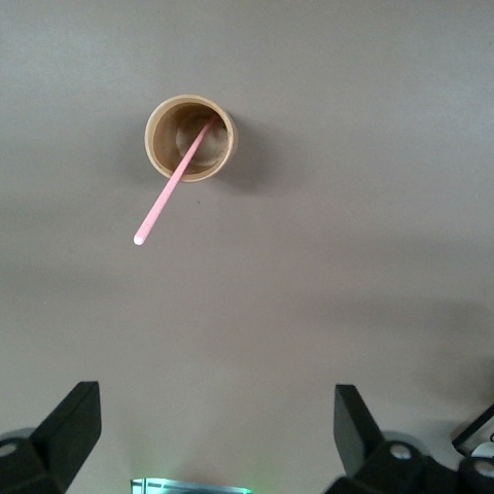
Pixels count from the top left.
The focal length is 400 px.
In the image, going from the pale-pink chopstick at column 161, row 201 to the tan-brown cup at column 181, row 108, is the direction up or down?
[A] up
[B] down
[A]
Identify the direction, left or right, in which the pale-pink chopstick at column 161, row 201 must move to be horizontally centred in the picture.
[A] left
[B] right
[B]
which way do i move the gripper sideways to get away from the tan-brown cup at column 181, row 108?
[A] left
[B] right
[B]
